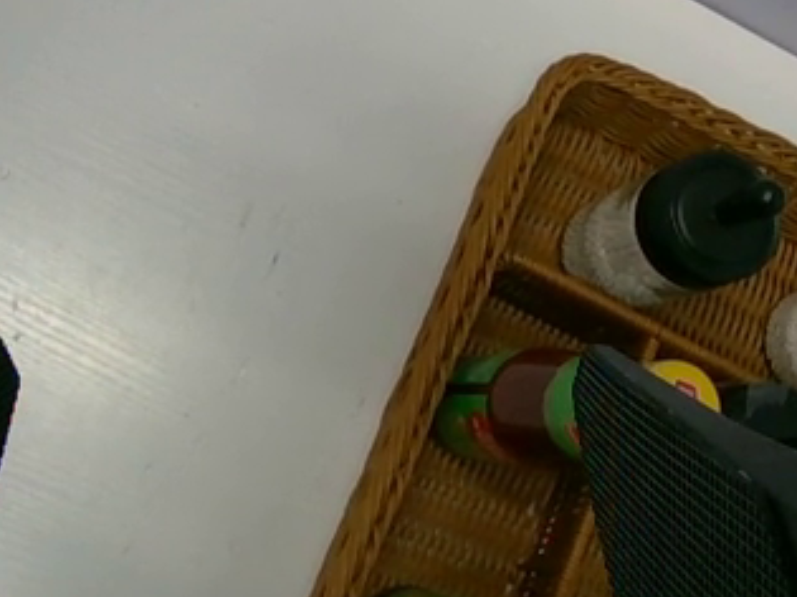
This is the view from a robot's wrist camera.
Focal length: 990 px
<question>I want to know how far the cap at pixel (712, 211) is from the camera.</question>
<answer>44.2 centimeters</answer>
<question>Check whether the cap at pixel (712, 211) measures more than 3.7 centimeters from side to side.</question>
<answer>yes</answer>
